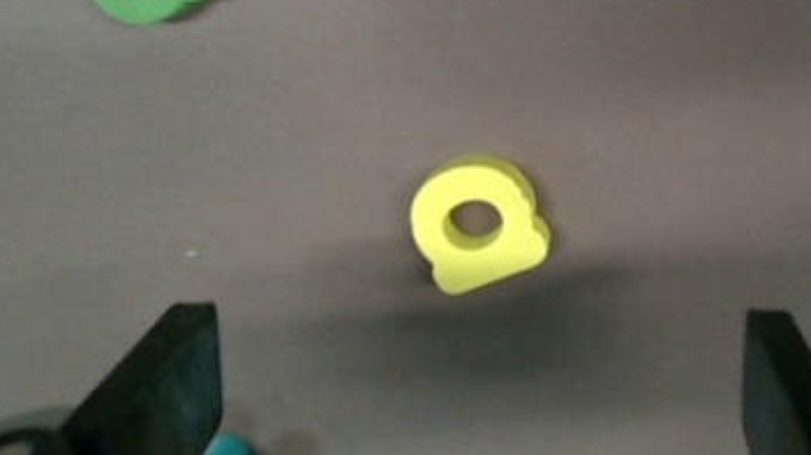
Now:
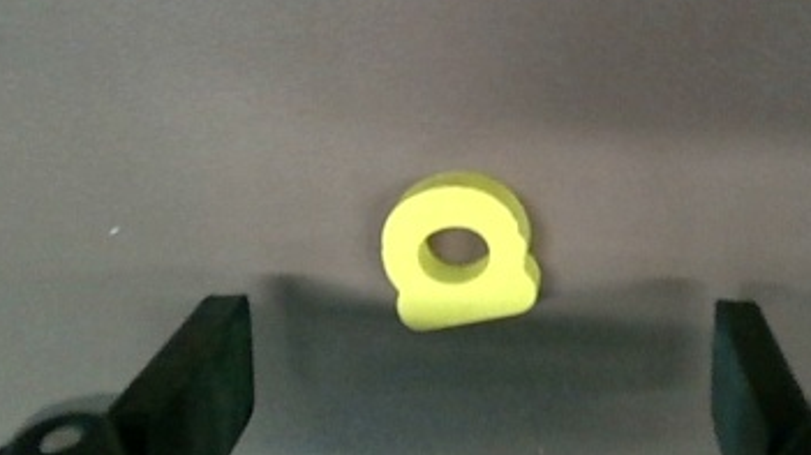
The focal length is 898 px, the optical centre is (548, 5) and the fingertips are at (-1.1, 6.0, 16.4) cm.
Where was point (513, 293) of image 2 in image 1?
[527, 251]
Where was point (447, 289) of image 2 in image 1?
[470, 255]
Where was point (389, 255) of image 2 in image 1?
[418, 230]
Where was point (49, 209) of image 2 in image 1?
[133, 243]
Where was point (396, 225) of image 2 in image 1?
[421, 204]
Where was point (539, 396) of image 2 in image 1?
[563, 337]
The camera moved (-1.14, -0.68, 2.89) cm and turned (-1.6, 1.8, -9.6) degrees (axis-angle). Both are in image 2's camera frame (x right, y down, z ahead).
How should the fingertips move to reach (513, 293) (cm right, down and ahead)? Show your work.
Match in image 1: (527, 251)
Lens distortion: small
Corrected for the turn = (527, 251) rotated by (1.6, -1.8, 9.6) degrees = (461, 216)
Shift in y = 216 - 293 = -77 px
Pixels from centre = 216 - 5 = 211 px
Depth = (focal length * move down - pixels from centre * move ahead) / shift = (898 * (-0.68) - 211 * 2.89) / (-77) = (-610.64 - 609.79) / (-77) = -1220.43 / (-77) = 15.8 cm
Right of the camera = (x - centre x) * depth / focal length = (513 - 548) * 15.8 / 898 = -0.6 cm
Down from the camera = (y - centre y) * depth / focal length = (293 - 5) * 15.8 / 898 = 5.1 cm
From the fingertips = (right, down, depth) - fingertips = (-0.6, 5.1, 15.8) - (-1.1, 6.0, 16.4) = (0.5, -0.9, -0.6) cm
Would closing now pinch that exact spot? yes
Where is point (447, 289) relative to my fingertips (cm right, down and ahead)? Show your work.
Match in image 1: (470, 255)
Lens distortion: small
Corrected for the turn = (470, 255) rotated by (1.6, -1.8, 9.6) degrees = (404, 210)
Shift in y = 210 - 289 = -79 px
Pixels from centre = 210 - 5 = 205 px
Depth = (focal length * move down - pixels from centre * move ahead) / shift = (898 * (-0.68) - 205 * 2.89) / (-79) = (-610.64 - 592.45) / (-79) = -1203.09 / (-79) = 15.2 cm
Right of the camera = (x - centre x) * depth / focal length = (447 - 548) * 15.2 / 898 = -1.7 cm
Down from the camera = (y - centre y) * depth / focal length = (289 - 5) * 15.2 / 898 = 4.8 cm
From the fingertips = (right, down, depth) - fingertips = (-1.7, 4.8, 15.2) - (-1.1, 6.0, 16.4) = (-0.6, -1.2, -1.2) cm
Would closing now pinch that exact spot? maybe
